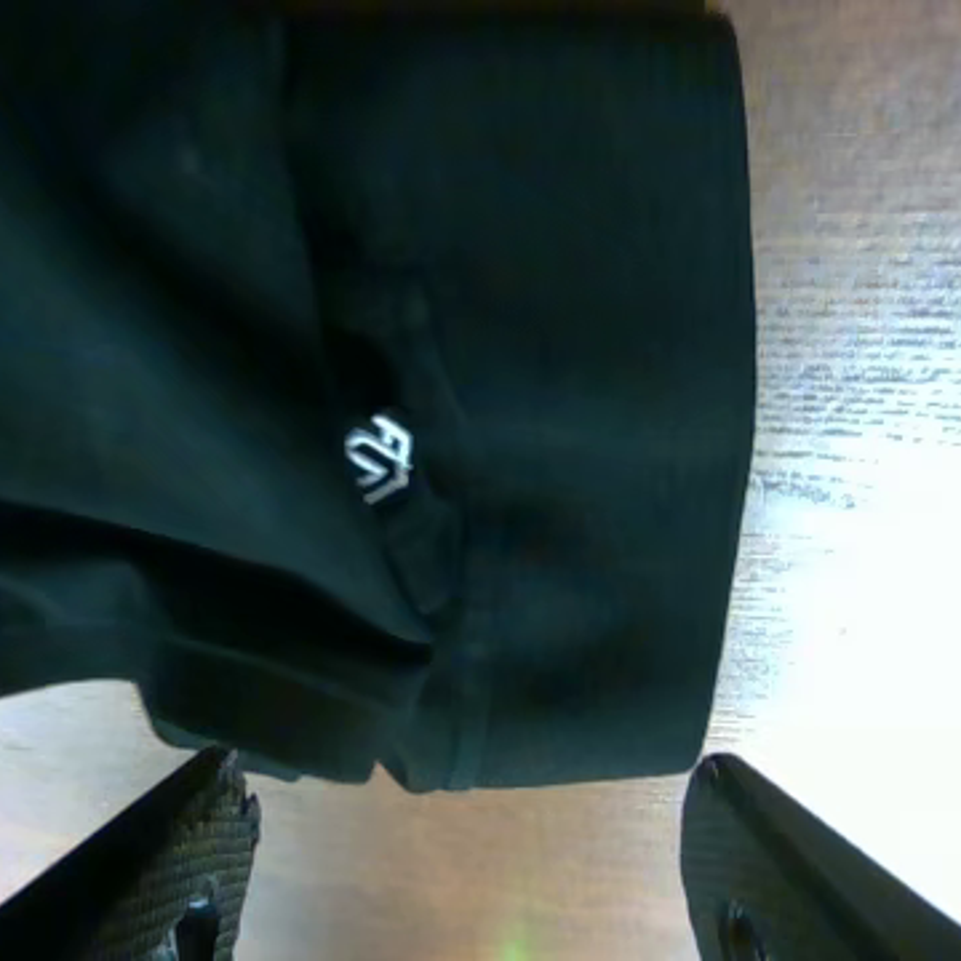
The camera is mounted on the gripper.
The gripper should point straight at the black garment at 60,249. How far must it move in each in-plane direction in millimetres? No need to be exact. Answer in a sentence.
It needs 60 mm left and 49 mm up.
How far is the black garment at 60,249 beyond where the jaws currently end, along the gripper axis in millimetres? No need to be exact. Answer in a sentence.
I'd say 57 mm.
